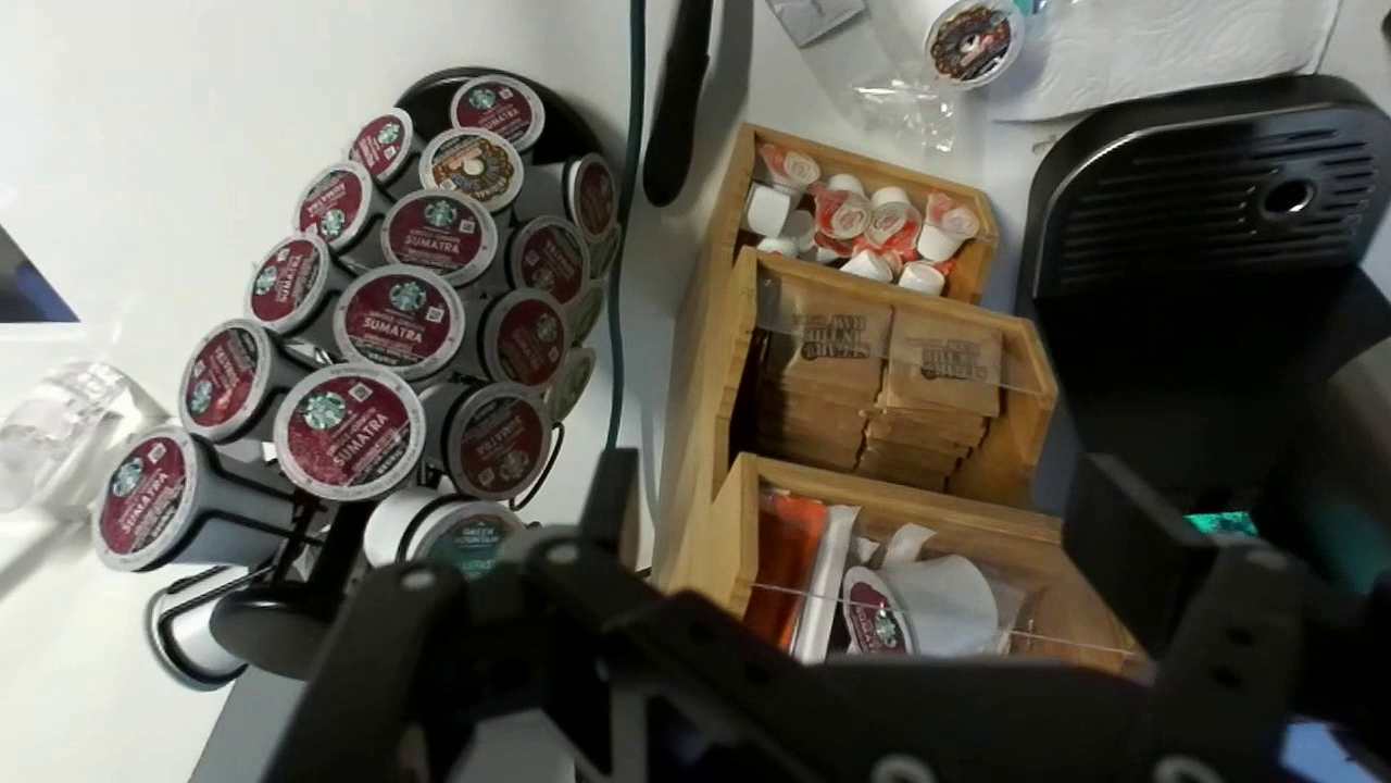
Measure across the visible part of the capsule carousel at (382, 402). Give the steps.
True span ≈ 36.9 cm
Edge pixels: (198, 687), (573, 110)
Apparent span = √((573 - 198)² + (687 - 110)²) = 688 px
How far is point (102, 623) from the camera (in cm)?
64.6
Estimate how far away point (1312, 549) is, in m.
0.382
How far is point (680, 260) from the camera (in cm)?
57.9
